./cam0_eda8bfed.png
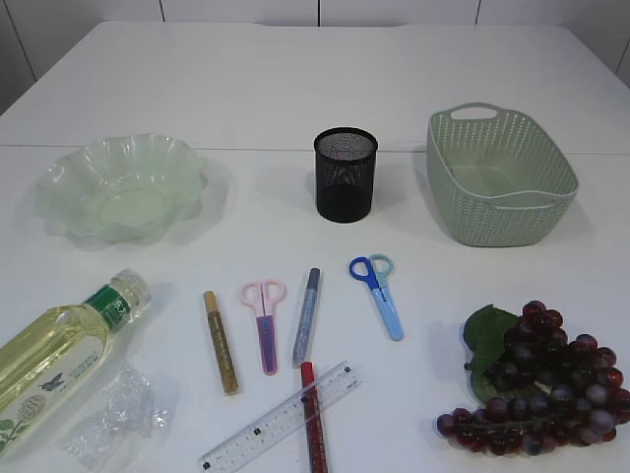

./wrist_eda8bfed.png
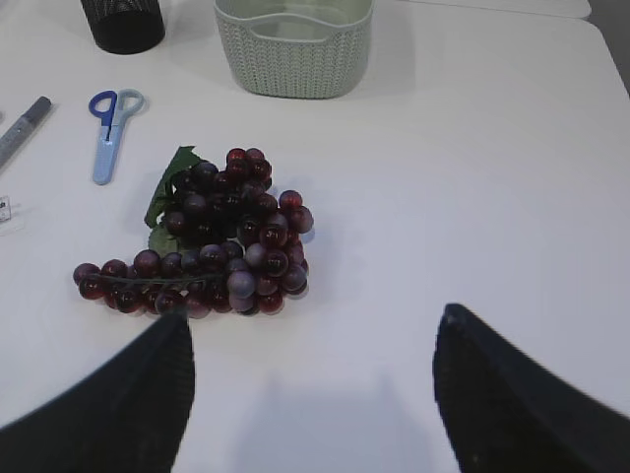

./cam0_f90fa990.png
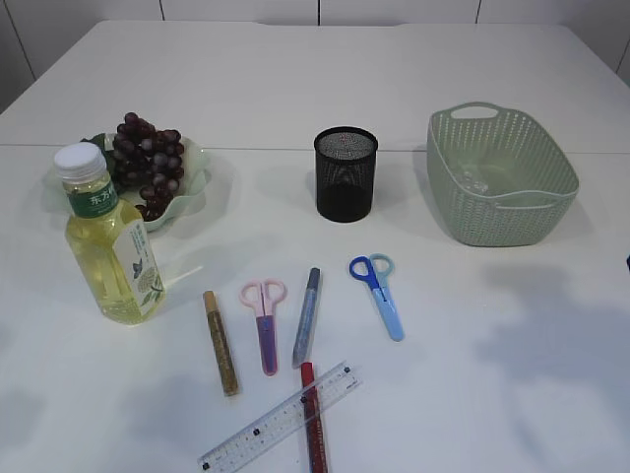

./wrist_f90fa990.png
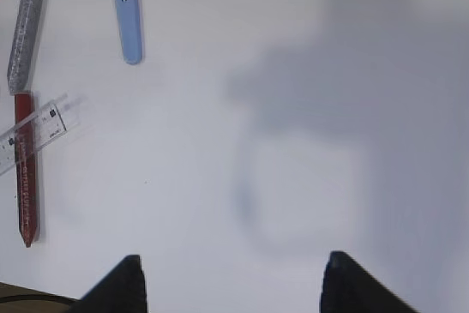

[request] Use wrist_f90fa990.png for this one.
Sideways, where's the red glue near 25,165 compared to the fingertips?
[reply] left by 16.9 centimeters
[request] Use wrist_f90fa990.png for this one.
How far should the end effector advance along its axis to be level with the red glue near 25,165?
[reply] 23.5 centimeters
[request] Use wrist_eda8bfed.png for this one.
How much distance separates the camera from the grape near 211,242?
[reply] 36.5 centimeters
